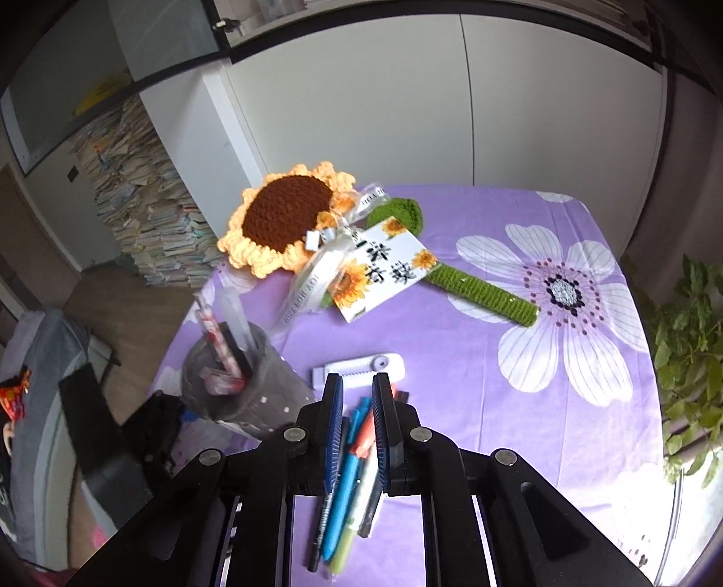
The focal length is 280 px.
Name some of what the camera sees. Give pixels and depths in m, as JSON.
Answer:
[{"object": "loose pens", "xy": [348, 478], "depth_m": 0.184}]

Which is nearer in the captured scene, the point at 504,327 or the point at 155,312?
the point at 504,327

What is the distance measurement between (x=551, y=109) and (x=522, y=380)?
0.573 meters

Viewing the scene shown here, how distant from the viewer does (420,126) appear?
496 mm

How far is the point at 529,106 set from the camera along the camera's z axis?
382 millimetres

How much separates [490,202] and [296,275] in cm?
29.8

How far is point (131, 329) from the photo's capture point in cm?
119.1

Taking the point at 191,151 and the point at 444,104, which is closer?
the point at 444,104

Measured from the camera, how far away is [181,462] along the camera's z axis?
215mm

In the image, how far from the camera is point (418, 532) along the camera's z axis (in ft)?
0.504

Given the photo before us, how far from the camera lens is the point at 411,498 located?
17.2 centimetres

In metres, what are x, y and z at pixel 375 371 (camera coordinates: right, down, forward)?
(0.013, 0.053, 0.230)

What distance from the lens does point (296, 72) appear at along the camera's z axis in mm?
427

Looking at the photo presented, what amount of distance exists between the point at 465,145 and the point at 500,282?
0.417 m

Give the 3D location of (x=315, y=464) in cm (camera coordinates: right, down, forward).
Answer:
(-1.2, 4.4, 6.9)

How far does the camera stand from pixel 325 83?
0.447 metres

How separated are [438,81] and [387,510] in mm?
663
